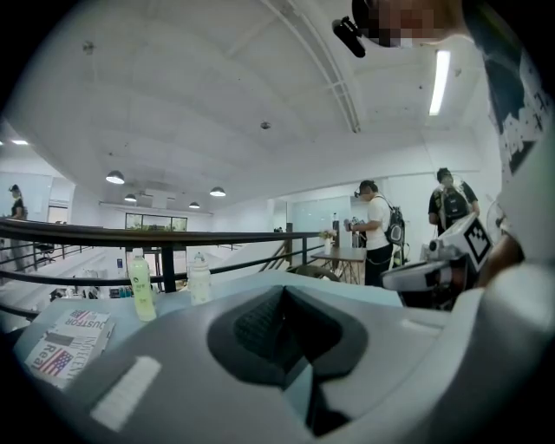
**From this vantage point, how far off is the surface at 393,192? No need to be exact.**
220cm or so.

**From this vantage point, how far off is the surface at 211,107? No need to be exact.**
199cm or so.

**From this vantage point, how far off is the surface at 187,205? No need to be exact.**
532cm or so.

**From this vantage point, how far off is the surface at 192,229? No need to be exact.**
550cm or so.

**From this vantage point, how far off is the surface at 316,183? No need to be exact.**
316cm or so.

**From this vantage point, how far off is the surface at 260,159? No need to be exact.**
424cm or so.

